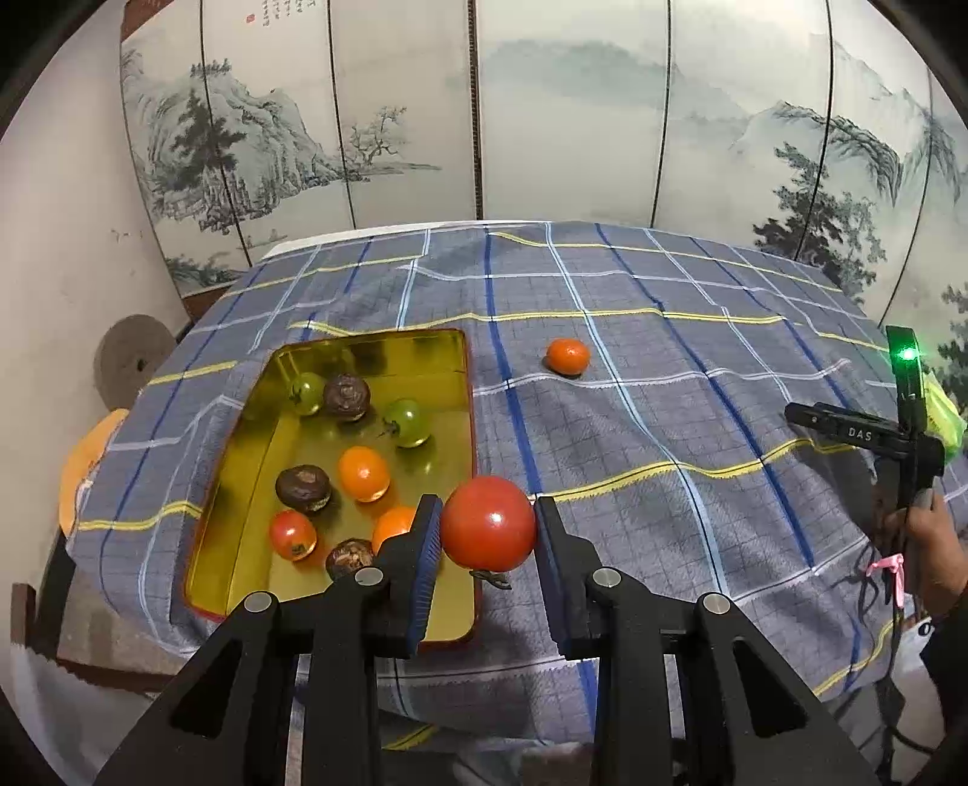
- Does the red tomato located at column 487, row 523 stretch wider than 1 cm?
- yes
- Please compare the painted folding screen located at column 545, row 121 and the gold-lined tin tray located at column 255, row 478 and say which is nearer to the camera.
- When the painted folding screen located at column 545, row 121 and the gold-lined tin tray located at column 255, row 478 are compared by distance to the camera, the closer is the gold-lined tin tray.
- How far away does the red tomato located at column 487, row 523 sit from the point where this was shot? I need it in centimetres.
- The red tomato located at column 487, row 523 is at a depth of 9.8 cm.
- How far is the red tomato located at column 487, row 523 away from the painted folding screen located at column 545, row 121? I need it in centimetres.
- The distance from the red tomato located at column 487, row 523 to the painted folding screen located at column 545, row 121 is 98.1 cm.
